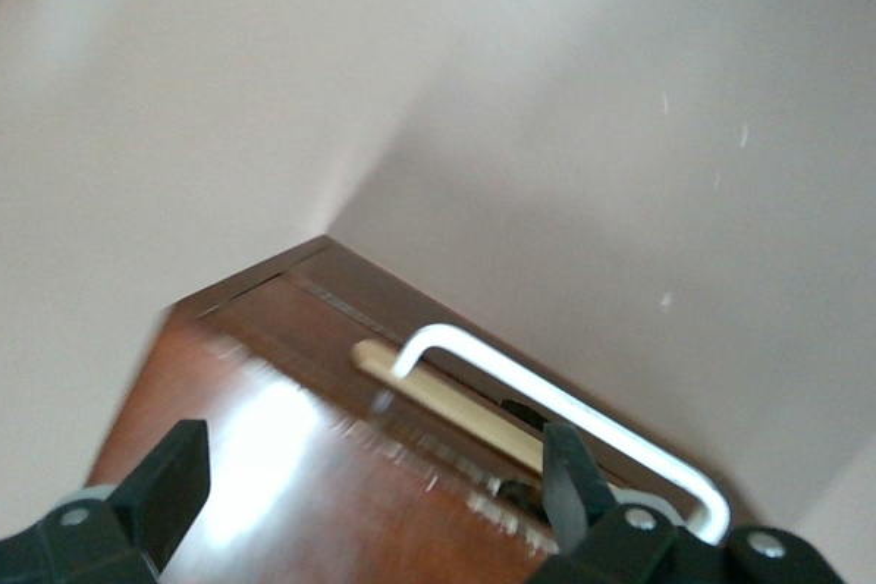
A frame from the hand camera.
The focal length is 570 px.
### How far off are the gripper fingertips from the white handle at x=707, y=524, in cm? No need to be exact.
21 cm

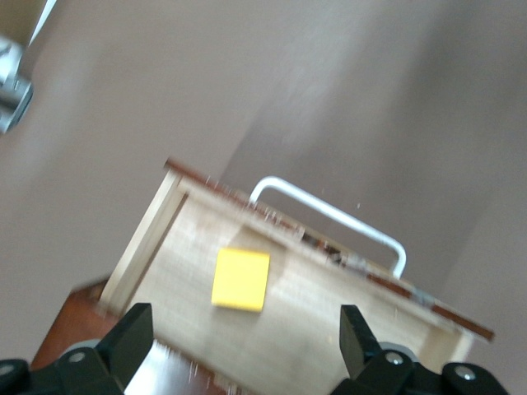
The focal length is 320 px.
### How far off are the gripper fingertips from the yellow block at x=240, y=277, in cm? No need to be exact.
14 cm

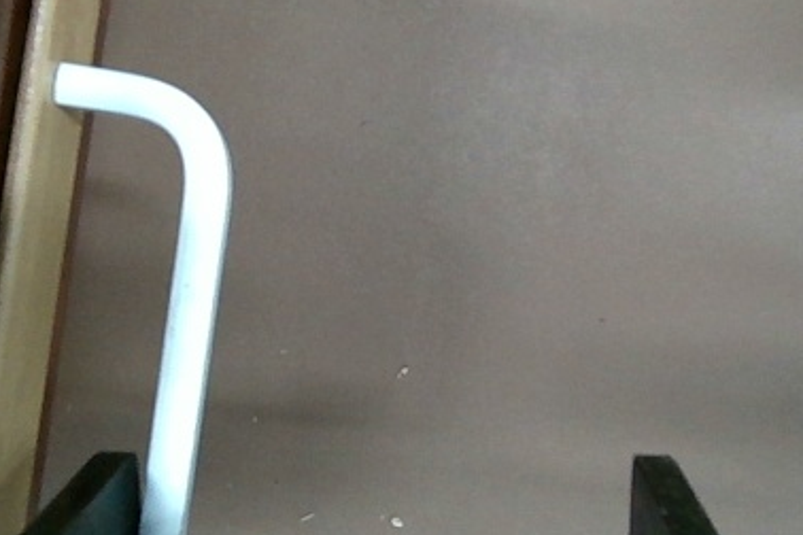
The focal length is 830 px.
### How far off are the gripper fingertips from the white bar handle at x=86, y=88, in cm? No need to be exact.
10 cm

